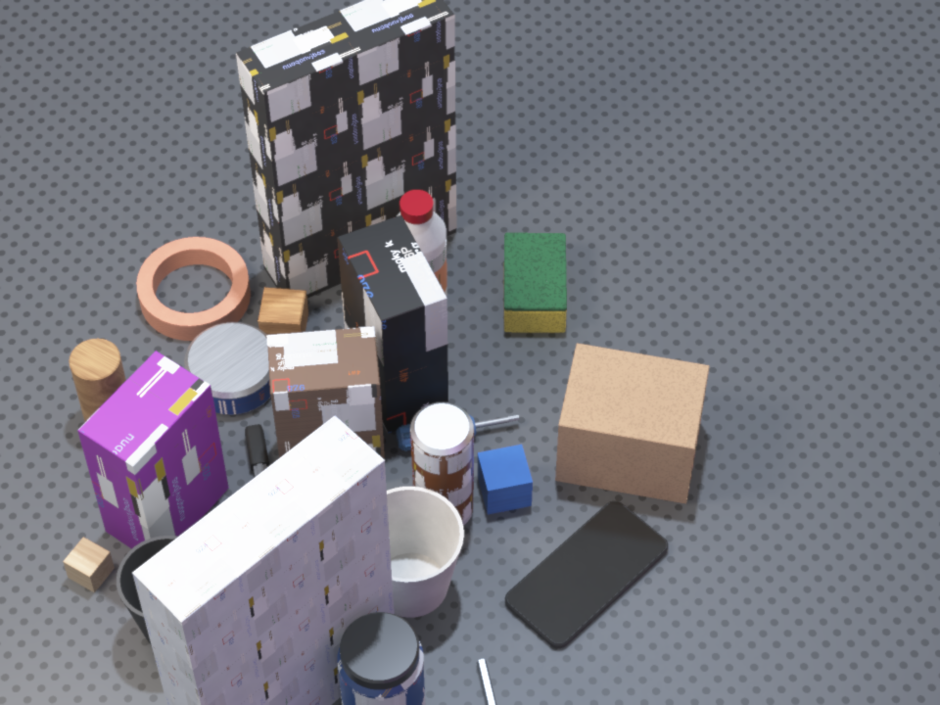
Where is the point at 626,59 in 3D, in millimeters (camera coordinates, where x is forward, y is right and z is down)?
(2219, 161, -303)

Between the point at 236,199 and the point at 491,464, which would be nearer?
the point at 491,464

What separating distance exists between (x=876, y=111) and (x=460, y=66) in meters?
0.426

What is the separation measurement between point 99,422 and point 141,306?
27.7 cm

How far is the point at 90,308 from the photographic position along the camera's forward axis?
6.677 feet

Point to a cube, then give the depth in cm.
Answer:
[88,564], 184.3 cm

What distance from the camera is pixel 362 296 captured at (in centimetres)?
184.7

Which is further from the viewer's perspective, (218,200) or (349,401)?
(218,200)

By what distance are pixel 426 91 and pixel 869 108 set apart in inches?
20.65

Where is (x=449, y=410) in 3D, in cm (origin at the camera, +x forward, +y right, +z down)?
(180.7, -1.7, 4.9)

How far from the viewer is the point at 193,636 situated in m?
1.532

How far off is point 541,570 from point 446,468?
0.136m

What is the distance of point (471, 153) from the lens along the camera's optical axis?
7.040 ft

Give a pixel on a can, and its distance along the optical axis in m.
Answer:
(232, 366), 1.954 m

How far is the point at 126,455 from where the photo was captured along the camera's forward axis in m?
1.745

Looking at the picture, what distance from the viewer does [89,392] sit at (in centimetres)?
189.7

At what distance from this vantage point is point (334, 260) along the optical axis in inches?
79.45

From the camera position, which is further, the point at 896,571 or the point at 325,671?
the point at 896,571

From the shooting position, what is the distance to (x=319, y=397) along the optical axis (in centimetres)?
180.2
